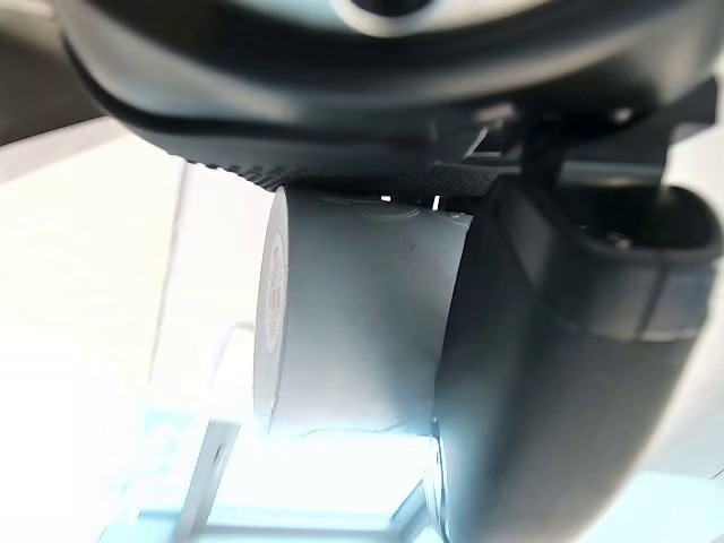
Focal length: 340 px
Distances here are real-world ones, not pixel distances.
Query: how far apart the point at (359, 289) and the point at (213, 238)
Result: 67.2 centimeters
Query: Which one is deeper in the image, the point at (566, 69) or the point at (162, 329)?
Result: The point at (162, 329)
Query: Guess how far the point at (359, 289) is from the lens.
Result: 7.5 centimeters
